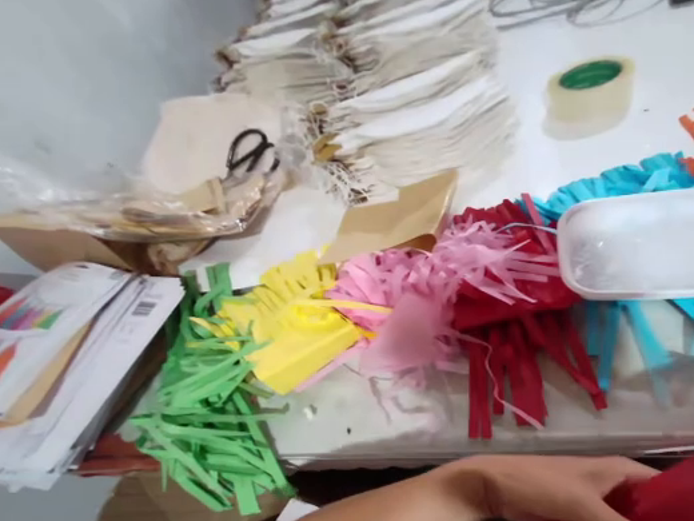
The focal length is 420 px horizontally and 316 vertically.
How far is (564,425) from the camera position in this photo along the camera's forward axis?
0.998 ft

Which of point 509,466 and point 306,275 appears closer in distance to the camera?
point 509,466

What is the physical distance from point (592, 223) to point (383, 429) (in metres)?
0.336

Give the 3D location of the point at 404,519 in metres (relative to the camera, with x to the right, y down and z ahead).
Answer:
(0.034, 0.226, 0.232)

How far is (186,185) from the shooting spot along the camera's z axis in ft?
3.092

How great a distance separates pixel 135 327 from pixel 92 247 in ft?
0.559

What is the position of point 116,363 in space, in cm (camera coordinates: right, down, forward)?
(-28.8, 17.7, 56.9)

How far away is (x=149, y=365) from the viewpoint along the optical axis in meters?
0.641

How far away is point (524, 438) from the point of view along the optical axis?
31.2 cm

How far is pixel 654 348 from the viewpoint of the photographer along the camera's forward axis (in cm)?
32.0

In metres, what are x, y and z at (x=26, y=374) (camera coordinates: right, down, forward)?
(-0.395, 0.196, 0.578)

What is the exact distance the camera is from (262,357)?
17.79 inches

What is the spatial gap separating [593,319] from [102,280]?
63.4 cm

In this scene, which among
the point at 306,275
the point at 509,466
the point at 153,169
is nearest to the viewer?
the point at 509,466

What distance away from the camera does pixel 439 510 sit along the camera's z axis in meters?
0.232

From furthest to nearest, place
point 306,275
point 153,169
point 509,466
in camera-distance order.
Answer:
point 153,169 > point 306,275 > point 509,466

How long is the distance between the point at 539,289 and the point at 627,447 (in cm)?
20.3

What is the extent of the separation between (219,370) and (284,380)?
0.083m

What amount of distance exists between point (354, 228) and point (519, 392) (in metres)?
0.402

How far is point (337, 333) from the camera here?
454 millimetres

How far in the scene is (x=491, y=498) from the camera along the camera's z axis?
9.00 inches

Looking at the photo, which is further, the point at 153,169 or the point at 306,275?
the point at 153,169
